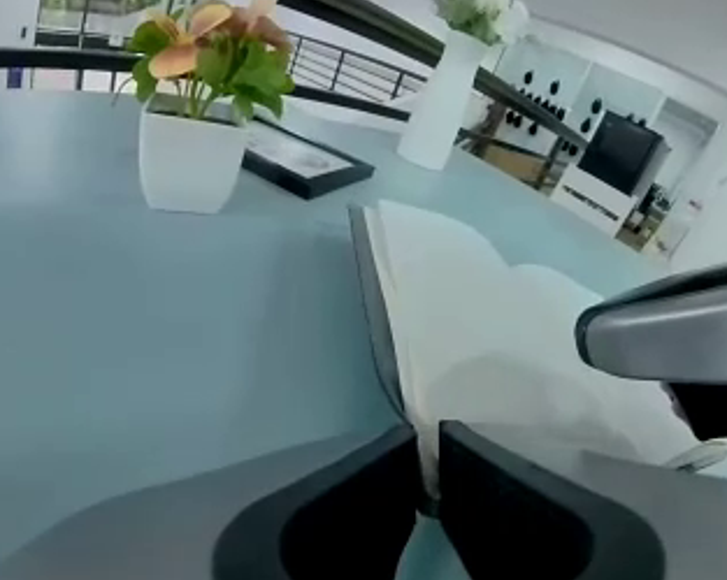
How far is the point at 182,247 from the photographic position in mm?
210

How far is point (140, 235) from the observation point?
0.667 feet

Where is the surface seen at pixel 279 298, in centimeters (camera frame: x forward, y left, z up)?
(20.3, 4.8, -0.5)

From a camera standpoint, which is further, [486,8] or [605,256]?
[605,256]

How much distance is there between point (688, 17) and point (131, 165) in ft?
14.054

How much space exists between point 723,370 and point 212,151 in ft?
0.922

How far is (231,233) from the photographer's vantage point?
0.239 m

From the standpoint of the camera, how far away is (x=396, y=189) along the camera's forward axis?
433 millimetres

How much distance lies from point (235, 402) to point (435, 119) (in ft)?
1.814

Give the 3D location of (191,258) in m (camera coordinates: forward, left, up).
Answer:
(0.204, 0.103, 0.017)

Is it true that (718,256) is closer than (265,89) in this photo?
No

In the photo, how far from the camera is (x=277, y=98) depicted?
8.84 inches

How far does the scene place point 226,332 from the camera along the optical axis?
0.561 ft

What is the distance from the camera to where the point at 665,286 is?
0.111m

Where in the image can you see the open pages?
(495, 328)

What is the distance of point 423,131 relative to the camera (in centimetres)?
55.8

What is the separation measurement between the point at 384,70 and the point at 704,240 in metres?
4.347

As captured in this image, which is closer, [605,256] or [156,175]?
[156,175]
